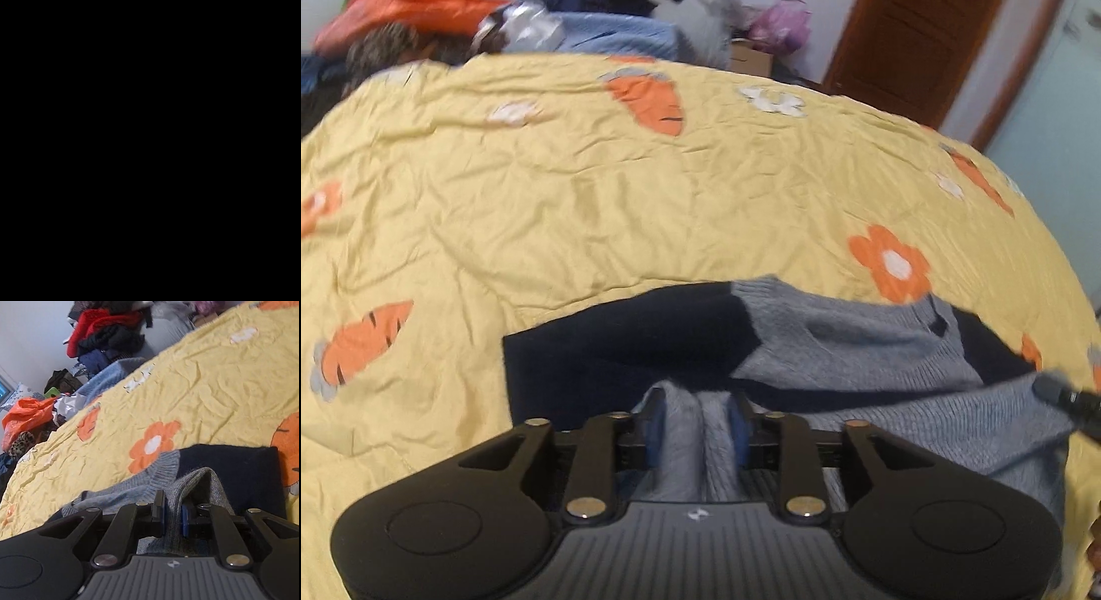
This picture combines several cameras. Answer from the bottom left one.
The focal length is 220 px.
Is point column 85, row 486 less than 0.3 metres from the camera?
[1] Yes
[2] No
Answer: [2] No
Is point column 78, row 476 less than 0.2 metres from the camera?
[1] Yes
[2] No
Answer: [2] No
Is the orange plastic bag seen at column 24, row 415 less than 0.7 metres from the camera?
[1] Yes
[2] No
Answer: [2] No
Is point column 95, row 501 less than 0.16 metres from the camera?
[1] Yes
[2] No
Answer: [2] No
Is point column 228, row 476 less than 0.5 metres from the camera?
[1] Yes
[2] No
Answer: [1] Yes
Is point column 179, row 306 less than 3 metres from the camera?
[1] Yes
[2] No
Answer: [1] Yes
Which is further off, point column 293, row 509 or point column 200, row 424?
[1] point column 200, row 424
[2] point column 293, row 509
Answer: [1] point column 200, row 424
